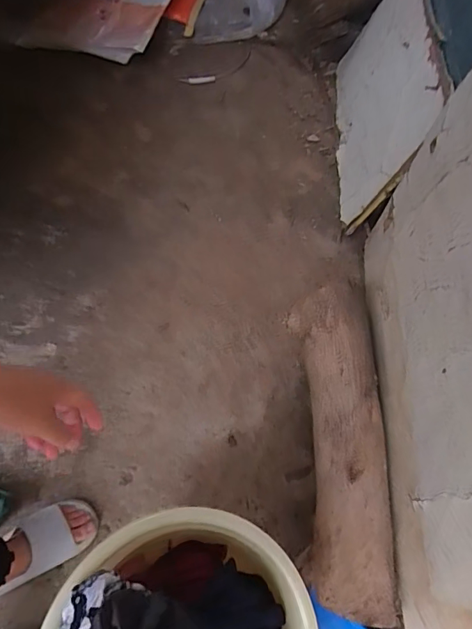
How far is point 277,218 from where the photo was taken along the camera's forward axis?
1.22 m

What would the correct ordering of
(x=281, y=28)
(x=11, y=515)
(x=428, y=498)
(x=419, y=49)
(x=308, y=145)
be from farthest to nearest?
(x=281, y=28) > (x=308, y=145) > (x=419, y=49) > (x=11, y=515) > (x=428, y=498)

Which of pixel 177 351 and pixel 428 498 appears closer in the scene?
pixel 428 498

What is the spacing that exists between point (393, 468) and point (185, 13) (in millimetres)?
1479

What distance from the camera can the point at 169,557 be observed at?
0.58 m

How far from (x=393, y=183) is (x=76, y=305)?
2.661 feet

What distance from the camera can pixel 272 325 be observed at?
1.06 meters

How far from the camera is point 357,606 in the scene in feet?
2.31

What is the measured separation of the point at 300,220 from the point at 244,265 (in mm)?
213

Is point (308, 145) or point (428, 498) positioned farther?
point (308, 145)

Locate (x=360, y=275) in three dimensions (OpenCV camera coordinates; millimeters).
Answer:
(325, -102, 1128)

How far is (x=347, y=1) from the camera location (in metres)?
1.26

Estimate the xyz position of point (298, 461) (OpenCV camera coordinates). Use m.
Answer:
(0.133, 0.312, 0.921)

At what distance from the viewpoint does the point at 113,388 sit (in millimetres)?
1017

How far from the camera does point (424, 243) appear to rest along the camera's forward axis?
79.2 cm

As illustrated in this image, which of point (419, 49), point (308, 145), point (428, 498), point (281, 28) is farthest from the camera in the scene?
point (281, 28)

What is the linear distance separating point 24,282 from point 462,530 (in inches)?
43.00

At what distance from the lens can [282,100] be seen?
1.40m

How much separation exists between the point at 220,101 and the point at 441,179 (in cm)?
89.2

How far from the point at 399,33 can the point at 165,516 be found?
1.23 meters

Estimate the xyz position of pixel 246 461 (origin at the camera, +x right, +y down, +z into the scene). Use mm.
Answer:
(24, 318, 939)

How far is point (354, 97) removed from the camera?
1.26 metres
